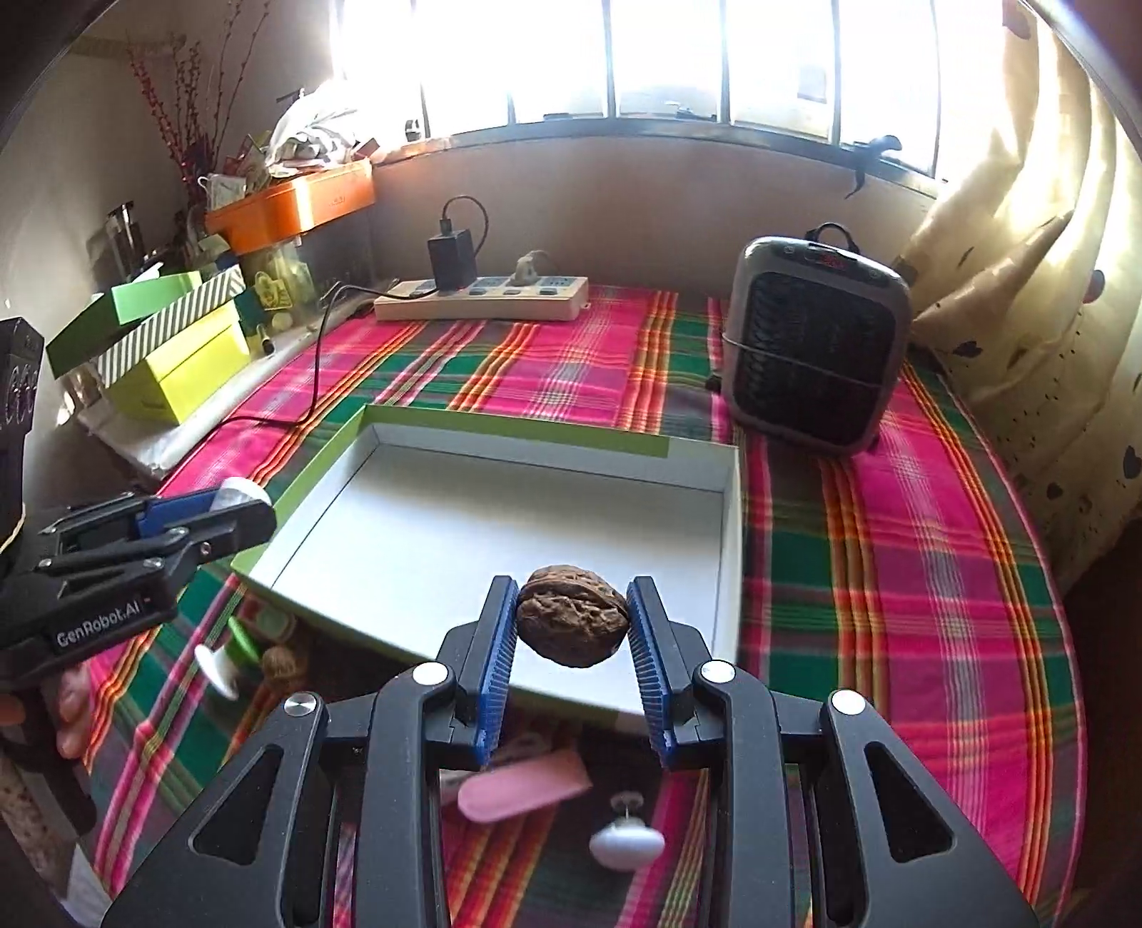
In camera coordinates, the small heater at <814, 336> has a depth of 216 mm.
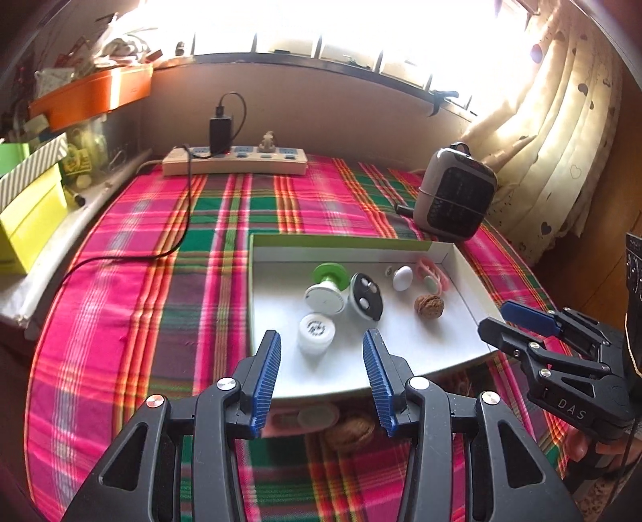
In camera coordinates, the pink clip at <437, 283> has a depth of 244 mm.
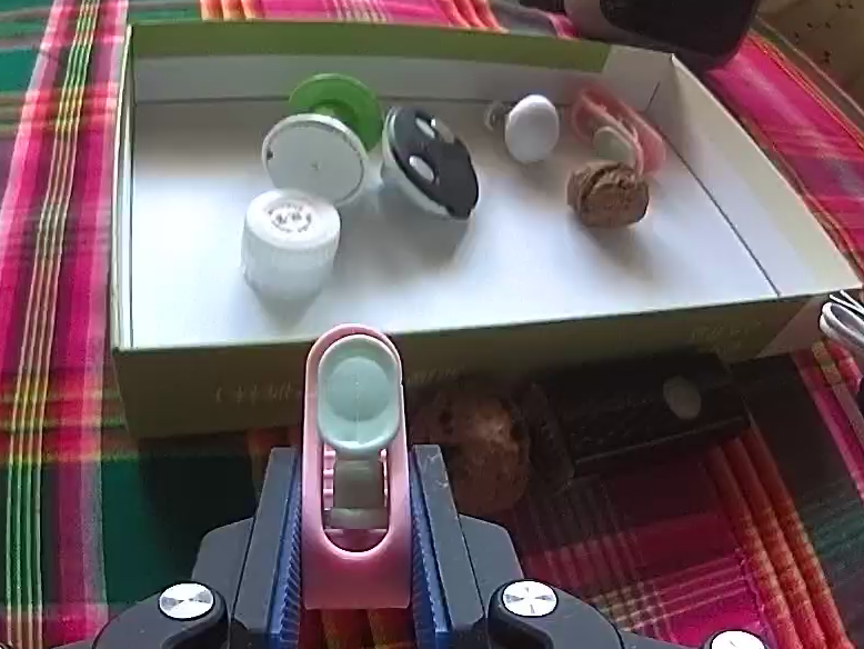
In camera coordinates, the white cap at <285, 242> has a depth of 179 mm.
